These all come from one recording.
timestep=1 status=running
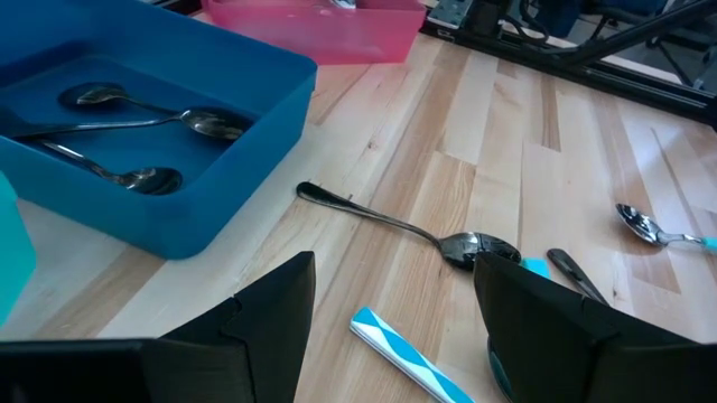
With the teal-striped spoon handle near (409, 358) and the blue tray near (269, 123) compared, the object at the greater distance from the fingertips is the blue tray.
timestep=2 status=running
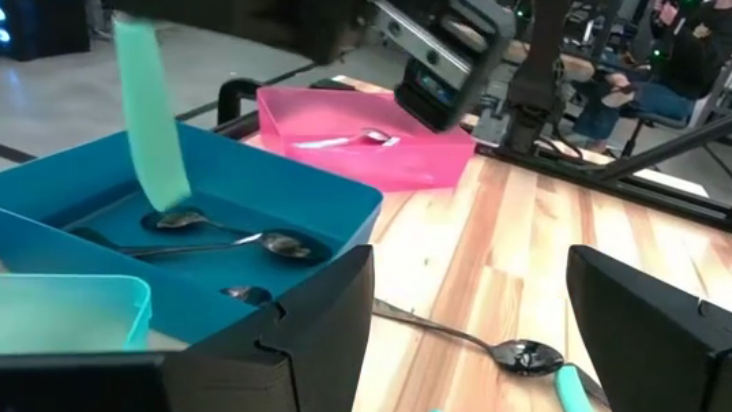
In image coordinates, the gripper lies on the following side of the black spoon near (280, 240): right.
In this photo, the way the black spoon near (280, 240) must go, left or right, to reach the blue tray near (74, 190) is left.
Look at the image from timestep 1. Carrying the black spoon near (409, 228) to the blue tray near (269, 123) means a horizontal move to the left in the frame.
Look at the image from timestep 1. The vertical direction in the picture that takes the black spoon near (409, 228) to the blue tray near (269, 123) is up.
